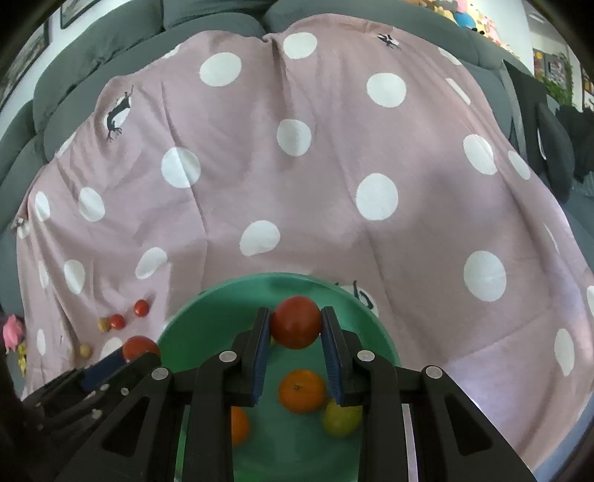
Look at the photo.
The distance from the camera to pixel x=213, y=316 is 21.0 centimetres.
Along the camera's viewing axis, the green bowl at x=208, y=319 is 20.8 centimetres out.
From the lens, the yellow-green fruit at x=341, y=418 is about 14.3 centimetres away.
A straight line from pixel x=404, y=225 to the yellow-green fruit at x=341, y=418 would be 25.0 centimetres long.
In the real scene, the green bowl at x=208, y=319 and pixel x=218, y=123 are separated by 28.2 centimetres, point to point.
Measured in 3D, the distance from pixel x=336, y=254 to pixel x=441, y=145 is 23.3 centimetres.
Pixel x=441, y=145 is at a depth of 25.8 centimetres.
